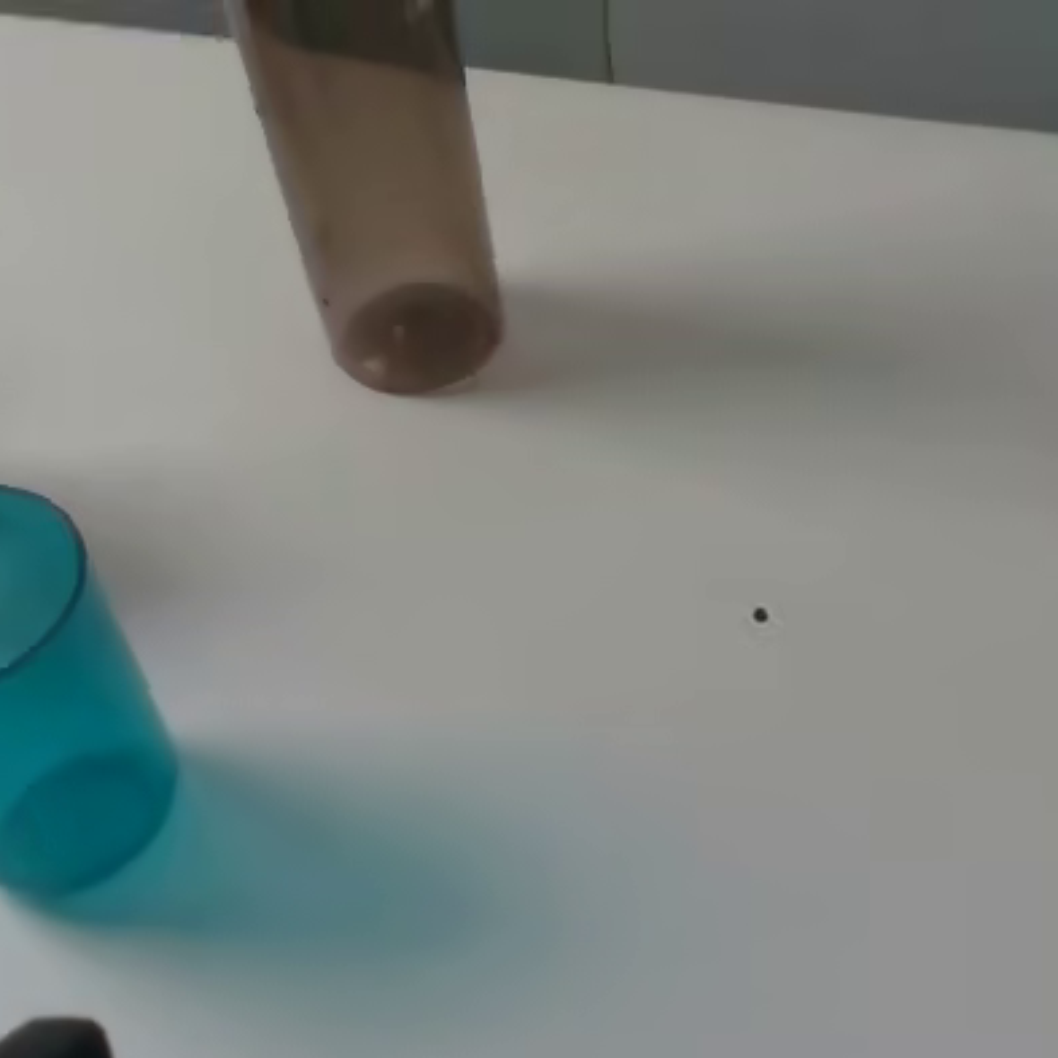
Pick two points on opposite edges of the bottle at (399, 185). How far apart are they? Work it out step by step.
Physical size ≈ 6.0 cm
Edge pixels: (286, 204), (478, 172)
Size in the image = sqrt((478 - 286)^2 + (204 - 172)^2) = 195 px
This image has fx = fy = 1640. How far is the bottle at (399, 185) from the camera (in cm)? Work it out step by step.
Depth = focal length * physical size / size in the image = 1640 * 6.0 / 195 = 50.5 cm
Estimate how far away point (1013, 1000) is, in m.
0.41
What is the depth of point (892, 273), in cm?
59.6
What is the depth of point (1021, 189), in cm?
62.8
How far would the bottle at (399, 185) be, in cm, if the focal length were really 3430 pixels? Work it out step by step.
Depth = focal length * physical size / size in the image = 3430 * 6.0 / 195 = 105.5 cm
